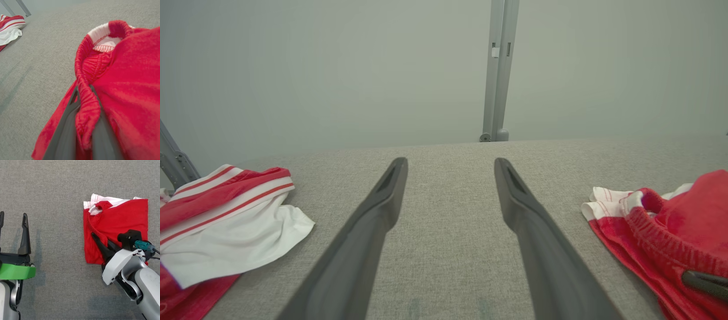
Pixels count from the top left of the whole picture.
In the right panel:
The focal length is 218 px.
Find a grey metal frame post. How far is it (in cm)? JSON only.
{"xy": [500, 70], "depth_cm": 61.8}
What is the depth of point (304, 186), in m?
0.277
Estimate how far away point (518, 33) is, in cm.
57.3
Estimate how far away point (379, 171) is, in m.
0.302
